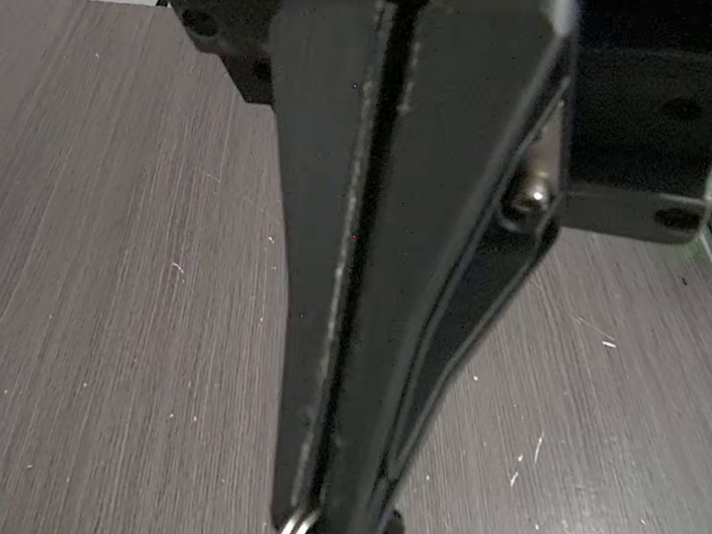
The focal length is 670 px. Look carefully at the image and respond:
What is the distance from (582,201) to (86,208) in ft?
1.404

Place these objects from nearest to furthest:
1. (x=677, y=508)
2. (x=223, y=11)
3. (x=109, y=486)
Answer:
(x=223, y=11), (x=109, y=486), (x=677, y=508)

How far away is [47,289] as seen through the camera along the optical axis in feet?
1.435

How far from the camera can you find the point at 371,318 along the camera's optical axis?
0.320 feet

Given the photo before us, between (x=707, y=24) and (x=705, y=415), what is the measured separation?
0.408m

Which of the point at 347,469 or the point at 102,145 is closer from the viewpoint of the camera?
the point at 347,469

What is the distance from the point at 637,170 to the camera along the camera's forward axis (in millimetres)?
134

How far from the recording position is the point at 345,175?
99mm

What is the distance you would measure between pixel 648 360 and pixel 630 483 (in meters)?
0.090

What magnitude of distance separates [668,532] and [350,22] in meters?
0.394

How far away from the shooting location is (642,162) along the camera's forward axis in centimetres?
13.4

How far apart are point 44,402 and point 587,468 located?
1.065ft

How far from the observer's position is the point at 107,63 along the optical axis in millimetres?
599

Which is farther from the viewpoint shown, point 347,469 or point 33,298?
point 33,298

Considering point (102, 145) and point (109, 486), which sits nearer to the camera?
point (109, 486)

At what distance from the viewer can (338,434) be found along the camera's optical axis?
0.098m

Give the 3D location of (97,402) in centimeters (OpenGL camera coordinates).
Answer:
(-15.7, -7.6, -39.4)

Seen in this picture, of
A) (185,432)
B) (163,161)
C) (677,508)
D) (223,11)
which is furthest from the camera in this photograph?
(163,161)

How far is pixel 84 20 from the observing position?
63.7cm

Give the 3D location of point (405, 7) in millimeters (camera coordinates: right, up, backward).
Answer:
(7, 38, -104)

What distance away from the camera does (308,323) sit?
0.325 ft

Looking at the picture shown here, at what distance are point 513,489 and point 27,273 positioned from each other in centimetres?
33.8

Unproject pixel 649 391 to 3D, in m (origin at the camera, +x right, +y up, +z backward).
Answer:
(0.184, -0.072, -0.470)
